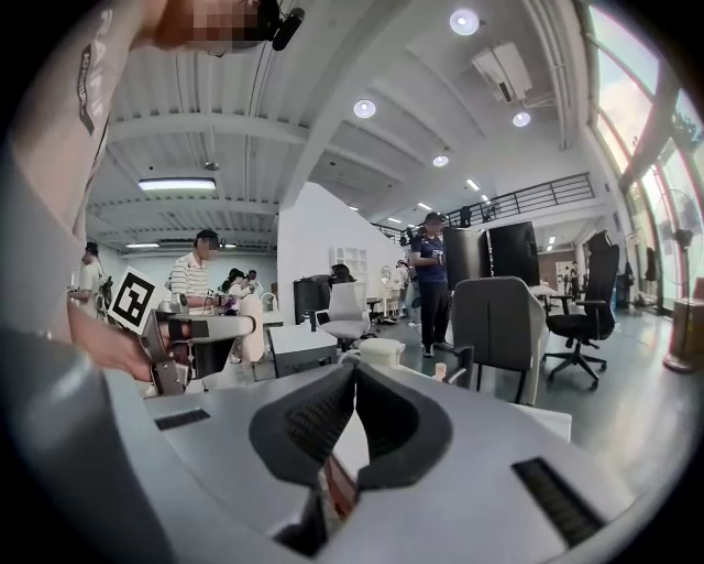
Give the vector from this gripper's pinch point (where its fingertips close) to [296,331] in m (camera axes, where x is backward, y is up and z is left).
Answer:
(-1.243, -0.367, 0.498)

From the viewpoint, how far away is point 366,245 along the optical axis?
4.690 metres

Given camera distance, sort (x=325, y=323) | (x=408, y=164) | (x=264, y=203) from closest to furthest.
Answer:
(x=325, y=323) < (x=264, y=203) < (x=408, y=164)

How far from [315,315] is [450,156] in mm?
7610

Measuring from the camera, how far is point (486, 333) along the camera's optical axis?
2.029 ft

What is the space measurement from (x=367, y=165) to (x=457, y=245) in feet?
20.877

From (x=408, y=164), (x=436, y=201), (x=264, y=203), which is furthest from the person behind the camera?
(x=436, y=201)

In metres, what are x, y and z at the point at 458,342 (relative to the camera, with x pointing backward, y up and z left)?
(-0.750, -0.309, -0.528)

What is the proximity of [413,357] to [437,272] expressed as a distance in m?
0.997

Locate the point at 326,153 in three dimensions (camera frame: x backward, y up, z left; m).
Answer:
(-4.956, 4.515, 1.030)

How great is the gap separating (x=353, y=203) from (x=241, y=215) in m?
6.136

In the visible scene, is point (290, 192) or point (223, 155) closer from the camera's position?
point (223, 155)

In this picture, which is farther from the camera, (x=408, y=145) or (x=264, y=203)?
(x=408, y=145)

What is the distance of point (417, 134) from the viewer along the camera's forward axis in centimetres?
444.0

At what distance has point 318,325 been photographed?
5.581ft

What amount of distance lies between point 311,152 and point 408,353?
102.76 inches

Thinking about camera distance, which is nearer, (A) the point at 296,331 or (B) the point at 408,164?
(A) the point at 296,331

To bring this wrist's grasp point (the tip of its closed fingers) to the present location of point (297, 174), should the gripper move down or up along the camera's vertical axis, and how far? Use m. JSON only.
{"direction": "up", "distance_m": 1.458}

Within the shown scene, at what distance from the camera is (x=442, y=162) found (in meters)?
4.331

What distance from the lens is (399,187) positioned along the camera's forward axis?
7386 mm

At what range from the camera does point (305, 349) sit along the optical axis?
950mm

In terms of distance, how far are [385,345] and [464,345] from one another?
0.554 m

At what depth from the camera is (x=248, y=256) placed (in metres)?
4.334

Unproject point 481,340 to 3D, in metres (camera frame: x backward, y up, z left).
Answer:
(-0.642, -0.274, -0.586)

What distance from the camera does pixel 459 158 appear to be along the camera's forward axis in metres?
4.881

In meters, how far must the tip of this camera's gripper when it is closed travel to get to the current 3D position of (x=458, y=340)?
0.871

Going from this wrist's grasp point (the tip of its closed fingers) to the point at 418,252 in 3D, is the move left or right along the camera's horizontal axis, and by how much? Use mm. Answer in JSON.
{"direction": "right", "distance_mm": 697}
